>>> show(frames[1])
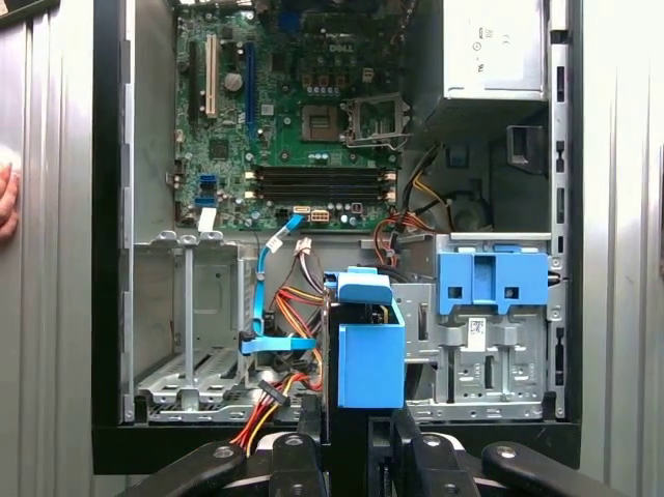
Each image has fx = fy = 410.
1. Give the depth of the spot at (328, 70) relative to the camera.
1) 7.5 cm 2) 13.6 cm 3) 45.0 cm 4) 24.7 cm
3)
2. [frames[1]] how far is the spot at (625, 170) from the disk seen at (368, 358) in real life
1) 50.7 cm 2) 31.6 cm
1)
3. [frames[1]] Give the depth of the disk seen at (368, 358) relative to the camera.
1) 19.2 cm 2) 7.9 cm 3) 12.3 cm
3)
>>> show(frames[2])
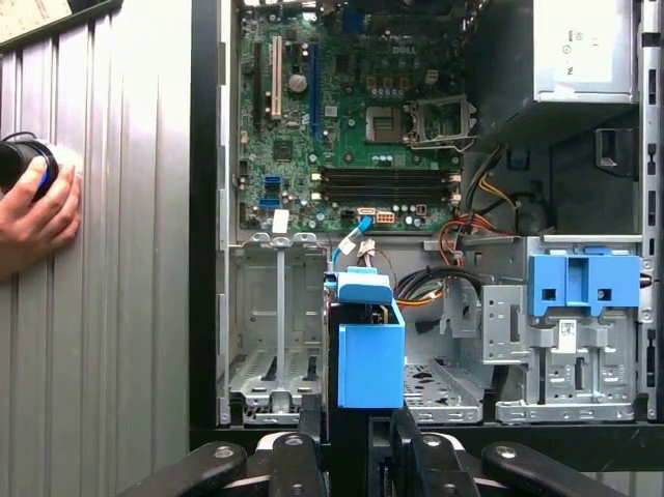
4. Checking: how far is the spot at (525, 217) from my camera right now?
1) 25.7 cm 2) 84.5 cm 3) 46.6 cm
3)
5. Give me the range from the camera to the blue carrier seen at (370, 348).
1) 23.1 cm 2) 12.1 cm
2)
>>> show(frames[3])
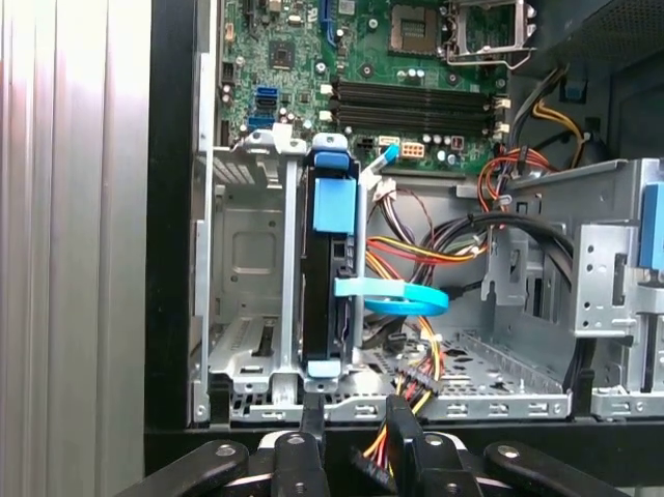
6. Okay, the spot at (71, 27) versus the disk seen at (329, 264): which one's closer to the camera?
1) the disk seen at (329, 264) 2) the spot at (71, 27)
1)
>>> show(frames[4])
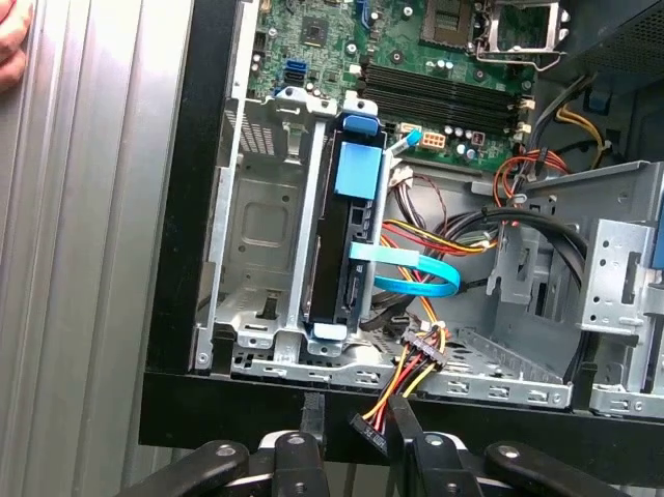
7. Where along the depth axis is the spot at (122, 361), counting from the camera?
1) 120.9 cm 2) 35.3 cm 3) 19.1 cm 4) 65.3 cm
2)
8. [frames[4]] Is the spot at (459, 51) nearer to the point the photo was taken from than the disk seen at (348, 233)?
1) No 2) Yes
1)
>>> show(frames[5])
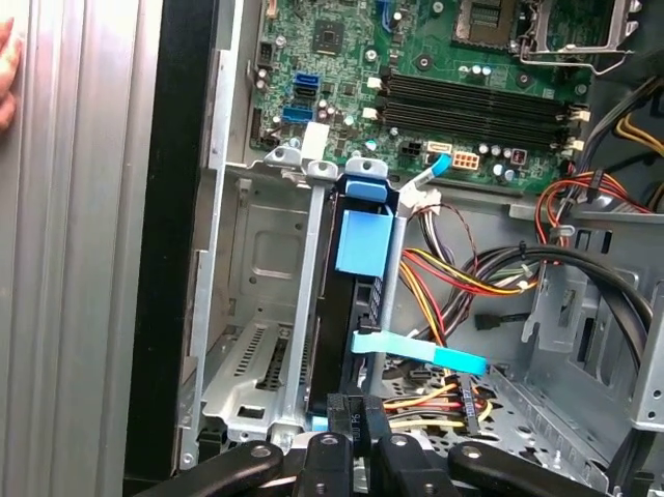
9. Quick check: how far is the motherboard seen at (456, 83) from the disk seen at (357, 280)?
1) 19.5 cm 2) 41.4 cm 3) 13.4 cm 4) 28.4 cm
1)
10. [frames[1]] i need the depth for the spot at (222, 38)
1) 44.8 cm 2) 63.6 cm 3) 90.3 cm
1)
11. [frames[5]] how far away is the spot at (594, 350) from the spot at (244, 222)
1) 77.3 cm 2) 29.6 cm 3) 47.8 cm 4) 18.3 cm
2)
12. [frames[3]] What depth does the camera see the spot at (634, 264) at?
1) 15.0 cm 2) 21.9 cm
2)
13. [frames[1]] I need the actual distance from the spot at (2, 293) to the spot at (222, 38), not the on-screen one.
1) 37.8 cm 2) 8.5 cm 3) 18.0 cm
1)
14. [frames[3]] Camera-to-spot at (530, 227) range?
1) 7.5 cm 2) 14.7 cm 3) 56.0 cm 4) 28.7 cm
4)
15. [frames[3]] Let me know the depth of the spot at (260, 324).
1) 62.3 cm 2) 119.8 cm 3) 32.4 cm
3)
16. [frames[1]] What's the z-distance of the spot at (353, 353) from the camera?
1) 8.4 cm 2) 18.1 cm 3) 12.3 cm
3)
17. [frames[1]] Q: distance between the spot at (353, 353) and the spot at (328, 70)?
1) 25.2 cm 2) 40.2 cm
2)
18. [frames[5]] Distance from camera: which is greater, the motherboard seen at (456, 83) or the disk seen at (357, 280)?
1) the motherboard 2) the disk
1)
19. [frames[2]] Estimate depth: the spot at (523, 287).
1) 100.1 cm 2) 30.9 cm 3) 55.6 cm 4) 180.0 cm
2)
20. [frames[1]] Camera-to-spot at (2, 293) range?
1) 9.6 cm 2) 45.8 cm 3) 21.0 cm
2)
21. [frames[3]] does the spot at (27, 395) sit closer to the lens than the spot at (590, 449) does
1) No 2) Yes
1)
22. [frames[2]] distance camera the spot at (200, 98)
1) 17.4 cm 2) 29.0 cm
2)
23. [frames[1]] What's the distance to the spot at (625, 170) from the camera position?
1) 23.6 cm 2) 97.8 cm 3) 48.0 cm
3)
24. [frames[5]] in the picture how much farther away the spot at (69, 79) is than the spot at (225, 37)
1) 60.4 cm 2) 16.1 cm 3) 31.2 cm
2)
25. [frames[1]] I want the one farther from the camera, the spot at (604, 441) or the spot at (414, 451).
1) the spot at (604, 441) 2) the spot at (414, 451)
1)
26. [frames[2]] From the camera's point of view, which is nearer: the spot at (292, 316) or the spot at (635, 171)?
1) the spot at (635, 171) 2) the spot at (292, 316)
1)
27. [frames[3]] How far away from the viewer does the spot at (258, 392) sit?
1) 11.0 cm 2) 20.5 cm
2)
